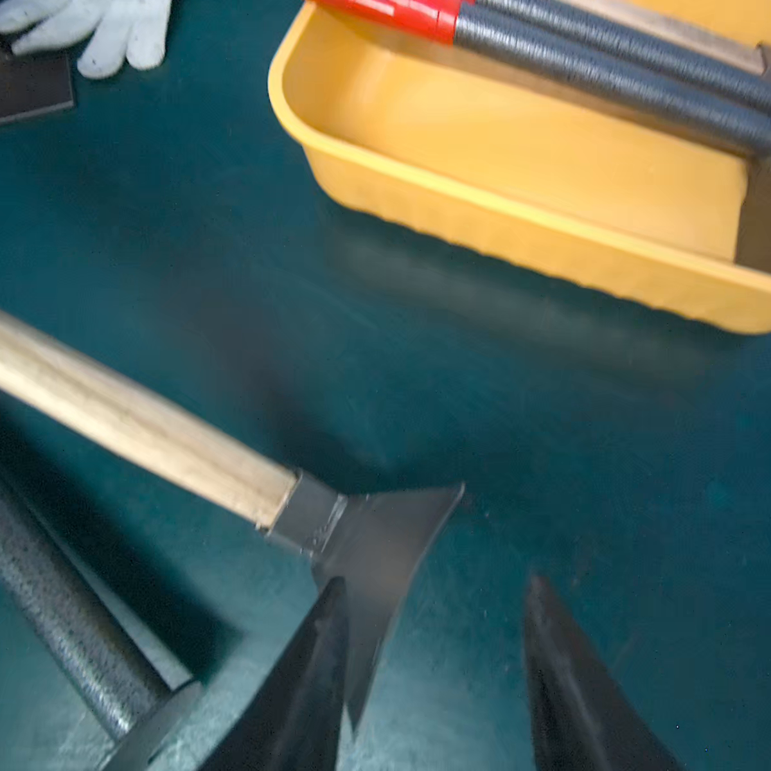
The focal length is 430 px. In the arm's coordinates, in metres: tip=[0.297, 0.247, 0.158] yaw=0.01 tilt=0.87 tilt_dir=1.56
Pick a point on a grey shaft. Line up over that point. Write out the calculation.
Grey shaft: pixel (121, 686)
Spot straight below the gripper: (417, 593)
Gap right in the image ~ -0.117 m
Gap up in the image ~ -0.032 m
Image right, in the arm's axes = (cos(yaw), sin(yaw)) = (cos(0.01), sin(0.01)) = (1.000, 0.010)
Image up, in the arm's axes = (-sin(yaw), cos(yaw)) = (-0.010, 1.000)
Move = gap right * image right + gap up * image up = -0.117 * (1.000, 0.010) + (-0.032) * (-0.010, 1.000) = (-0.117, -0.033) m
New position = tip + move = (0.297, 0.247) + (-0.117, -0.033) = (0.180, 0.214) m
Length of the move = sqrt((-0.117)**2 + (-0.033)**2) = 0.122 m
Already lined up (within 0.02 m)? 0.122 >= 0.02, so no
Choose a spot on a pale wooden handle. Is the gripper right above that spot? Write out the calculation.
Pale wooden handle: pixel (146, 429)
Spot straight below the gripper: (417, 593)
Gap right in the image ~ -0.107 m
Gap up in the image ~ 0.055 m
Image right, in the arm's axes = (cos(yaw), sin(yaw)) = (cos(0.01), sin(0.01)) = (1.000, 0.010)
Image up, in the arm's axes = (-sin(yaw), cos(yaw)) = (-0.010, 1.000)
Move = gap right * image right + gap up * image up = -0.107 * (1.000, 0.010) + 0.055 * (-0.010, 1.000) = (-0.108, 0.054) m
New position = tip + move = (0.297, 0.247) + (-0.108, 0.054) = (0.189, 0.301) m
Length of the move = sqrt((-0.108)**2 + 0.054**2) = 0.121 m
Lined up (within 0.02 m)? 0.121 >= 0.02, so no
